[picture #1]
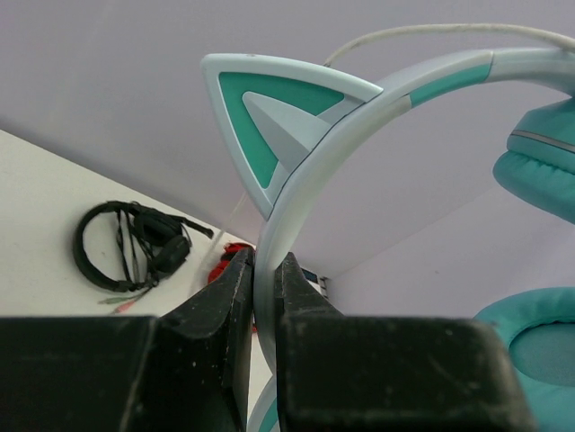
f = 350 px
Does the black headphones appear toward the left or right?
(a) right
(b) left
b
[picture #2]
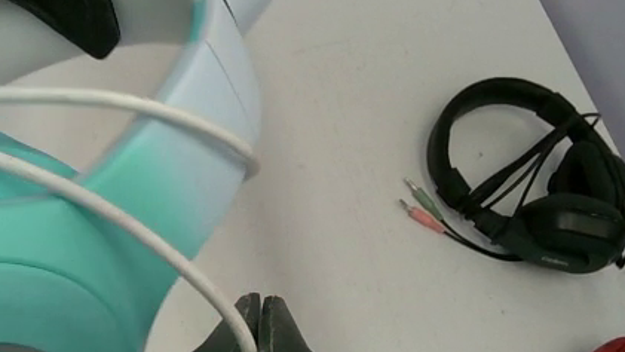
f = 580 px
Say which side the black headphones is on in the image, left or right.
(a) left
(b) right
b
